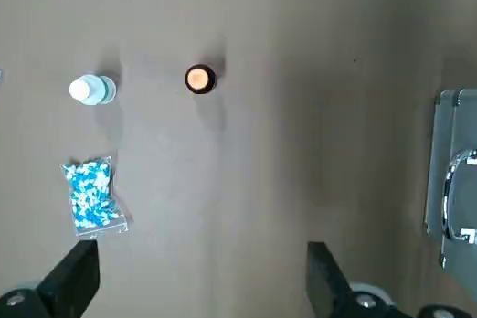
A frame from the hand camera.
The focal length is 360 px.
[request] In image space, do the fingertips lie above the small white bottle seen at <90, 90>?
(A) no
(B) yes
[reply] A
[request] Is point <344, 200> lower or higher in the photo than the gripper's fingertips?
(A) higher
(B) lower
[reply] A
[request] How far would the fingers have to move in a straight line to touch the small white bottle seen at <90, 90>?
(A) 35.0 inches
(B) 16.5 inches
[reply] B
